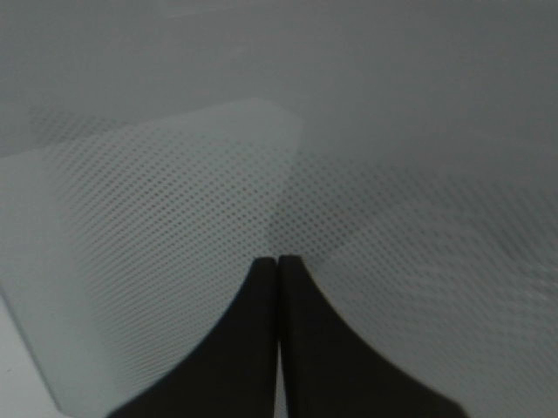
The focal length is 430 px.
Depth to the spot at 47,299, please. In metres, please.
Maybe 0.194 metres.
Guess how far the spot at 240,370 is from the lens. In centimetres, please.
6.9 centimetres.
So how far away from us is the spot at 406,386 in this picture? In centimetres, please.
About 6.3 centimetres.
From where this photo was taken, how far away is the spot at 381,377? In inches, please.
About 2.6 inches from the camera.
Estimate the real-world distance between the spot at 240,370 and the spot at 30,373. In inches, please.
Looks like 10.9 inches.
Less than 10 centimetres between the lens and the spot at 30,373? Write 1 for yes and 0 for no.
0
